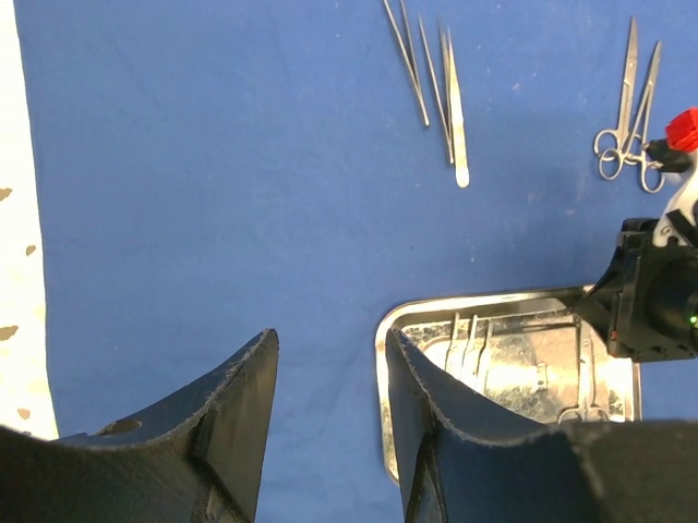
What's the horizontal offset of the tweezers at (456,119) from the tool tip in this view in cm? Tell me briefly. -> 9.7 centimetres right, roughly.
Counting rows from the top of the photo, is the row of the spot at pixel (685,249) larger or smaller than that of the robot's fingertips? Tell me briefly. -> The row number is smaller for the spot at pixel (685,249).
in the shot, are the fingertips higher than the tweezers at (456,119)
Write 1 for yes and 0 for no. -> 0.
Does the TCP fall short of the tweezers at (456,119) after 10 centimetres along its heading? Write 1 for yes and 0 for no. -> 1
